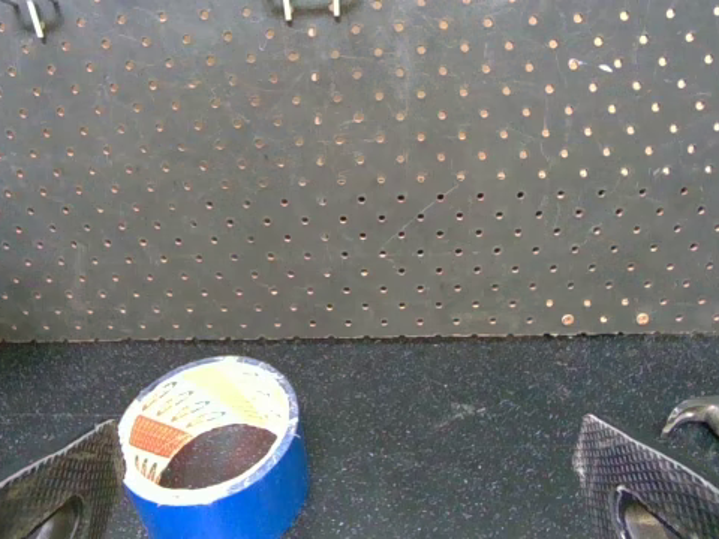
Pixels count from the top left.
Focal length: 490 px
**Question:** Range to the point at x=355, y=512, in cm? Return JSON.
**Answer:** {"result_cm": 24.5}

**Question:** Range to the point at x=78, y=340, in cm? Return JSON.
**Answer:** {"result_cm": 37.4}

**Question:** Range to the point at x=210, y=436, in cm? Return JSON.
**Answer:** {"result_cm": 29.0}

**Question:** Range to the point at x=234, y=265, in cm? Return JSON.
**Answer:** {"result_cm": 34.5}

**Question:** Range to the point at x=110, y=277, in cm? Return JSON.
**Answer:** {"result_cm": 35.4}

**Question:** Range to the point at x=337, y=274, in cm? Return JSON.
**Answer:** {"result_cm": 34.4}

